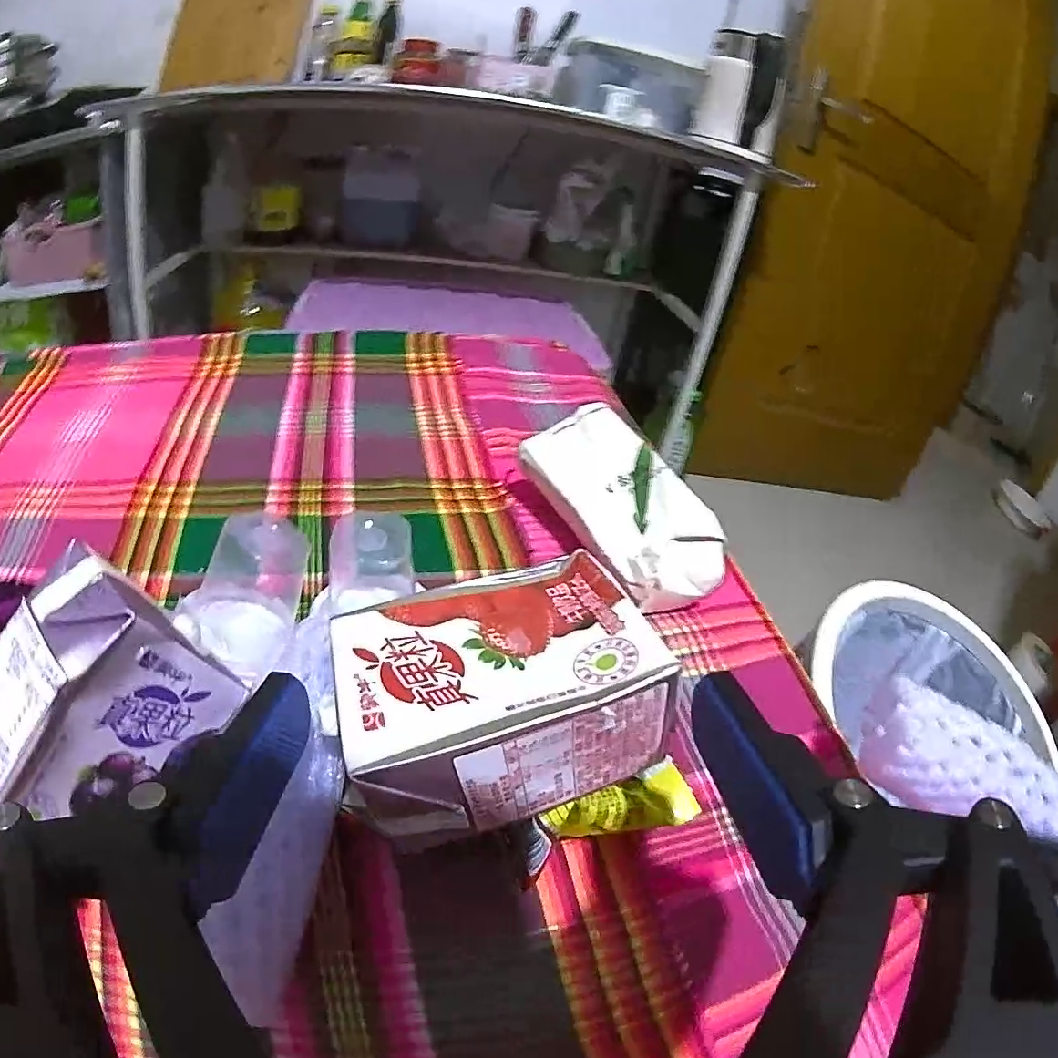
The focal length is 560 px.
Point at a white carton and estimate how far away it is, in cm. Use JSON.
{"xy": [630, 508], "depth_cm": 22.5}
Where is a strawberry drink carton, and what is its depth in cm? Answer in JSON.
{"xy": [511, 690], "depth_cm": 10.5}
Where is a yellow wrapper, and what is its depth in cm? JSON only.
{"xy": [621, 804], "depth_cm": 13.6}
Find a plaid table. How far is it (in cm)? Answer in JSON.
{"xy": [147, 435], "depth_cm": 25.4}
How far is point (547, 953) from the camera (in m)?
0.12
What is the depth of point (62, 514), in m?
0.20
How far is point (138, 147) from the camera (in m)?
0.58
